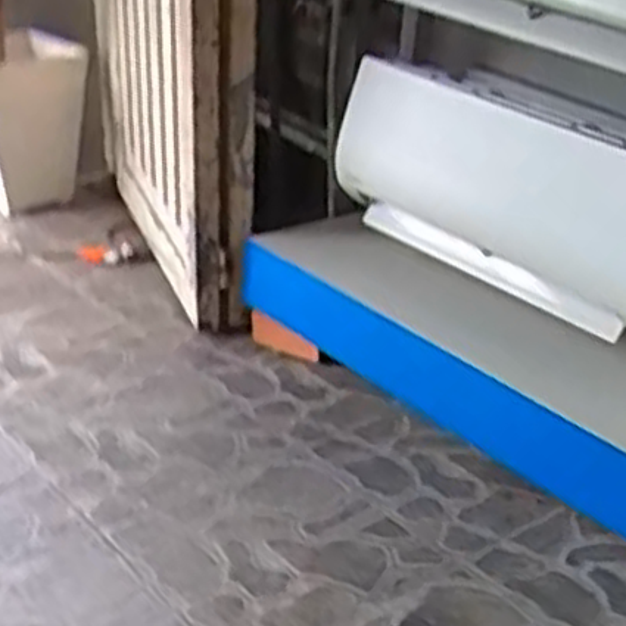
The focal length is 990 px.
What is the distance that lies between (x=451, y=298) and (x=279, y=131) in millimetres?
634

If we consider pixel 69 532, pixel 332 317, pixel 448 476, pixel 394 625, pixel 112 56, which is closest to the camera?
pixel 394 625

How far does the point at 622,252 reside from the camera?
1.56 metres

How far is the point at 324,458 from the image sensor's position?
5.580ft

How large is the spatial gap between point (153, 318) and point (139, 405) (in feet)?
1.19

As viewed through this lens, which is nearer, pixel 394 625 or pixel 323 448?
pixel 394 625

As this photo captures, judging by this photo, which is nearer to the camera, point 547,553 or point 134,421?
point 547,553

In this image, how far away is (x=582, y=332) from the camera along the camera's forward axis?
1706 millimetres

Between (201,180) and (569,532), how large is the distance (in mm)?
960

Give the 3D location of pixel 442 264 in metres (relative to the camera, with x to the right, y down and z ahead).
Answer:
(0.256, -0.094, 1.958)

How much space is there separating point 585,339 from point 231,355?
0.73 meters

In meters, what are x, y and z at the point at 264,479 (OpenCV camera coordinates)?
(-0.082, 0.282, 1.652)

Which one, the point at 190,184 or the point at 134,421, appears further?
the point at 190,184

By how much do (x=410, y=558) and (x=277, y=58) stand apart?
1.33 metres

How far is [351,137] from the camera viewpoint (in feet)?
6.50

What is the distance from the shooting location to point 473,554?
147.7cm

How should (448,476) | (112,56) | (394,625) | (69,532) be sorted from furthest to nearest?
(112,56), (448,476), (69,532), (394,625)

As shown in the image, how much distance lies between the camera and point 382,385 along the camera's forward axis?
177.5 cm

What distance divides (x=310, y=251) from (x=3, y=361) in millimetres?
721

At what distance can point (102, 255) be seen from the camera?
2.48m

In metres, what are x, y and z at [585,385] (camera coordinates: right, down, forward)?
(0.487, 0.129, 1.740)

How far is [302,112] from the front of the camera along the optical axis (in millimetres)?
2290

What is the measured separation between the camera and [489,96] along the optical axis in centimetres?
185.5
